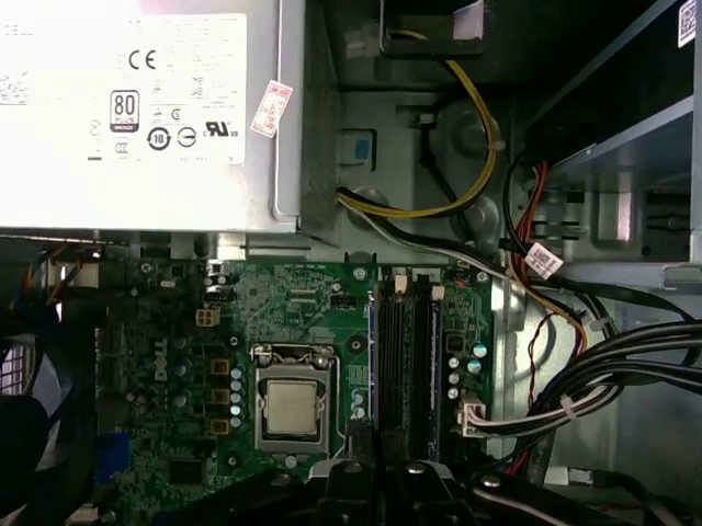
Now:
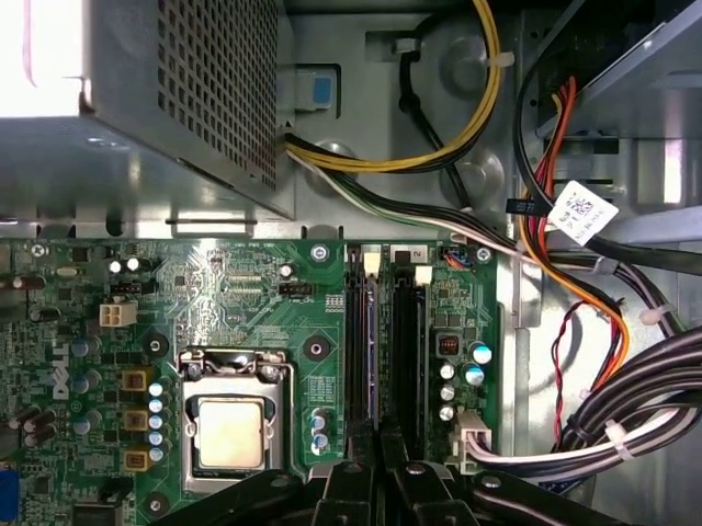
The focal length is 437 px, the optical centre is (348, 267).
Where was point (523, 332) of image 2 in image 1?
[511, 334]
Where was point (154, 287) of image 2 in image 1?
[233, 297]
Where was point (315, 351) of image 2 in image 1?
[355, 346]
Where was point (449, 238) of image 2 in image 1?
[456, 264]
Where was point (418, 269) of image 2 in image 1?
[434, 288]
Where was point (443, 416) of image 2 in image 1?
[450, 396]
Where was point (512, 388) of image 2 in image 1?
[502, 375]
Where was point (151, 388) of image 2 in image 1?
[233, 372]
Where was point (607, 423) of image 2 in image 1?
[561, 396]
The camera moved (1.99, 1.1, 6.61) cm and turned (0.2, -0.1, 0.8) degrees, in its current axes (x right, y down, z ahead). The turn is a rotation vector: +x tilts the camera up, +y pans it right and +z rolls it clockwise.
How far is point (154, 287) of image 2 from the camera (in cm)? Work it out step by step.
Match in image 1: (233, 297)
Lens distortion: small
With the camera's turn undone = (233, 297) rotated by (-0.2, 0.1, -0.8) degrees = (234, 300)
Parallax in x = 234 - 154 = 80 px
Pixels from centre = 234 - 348 = -114 px
Depth = (focal length × move right - pixels from centre × move ahead) / parallax = (437 × 1.99 - (-114) × 6.61) / 80 = (869.63 - (-753.54)) / 80 = 1623.17 / 80 = 20.3 cm
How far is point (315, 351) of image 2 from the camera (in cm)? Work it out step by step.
Match in image 1: (355, 346)
Lens distortion: small
With the camera's turn undone = (355, 346) rotated by (-0.2, 0.1, -0.8) degrees = (357, 347)
Parallax in x = 357 - 315 = 42 px
Pixels from centre = 357 - 348 = 9 px
Depth = (focal length × move right - pixels from centre × move ahead) / parallax = (437 × 1.99 - 9 × 6.61) / 42 = (869.63 - 59.49) / 42 = 810.14 / 42 = 19.3 cm
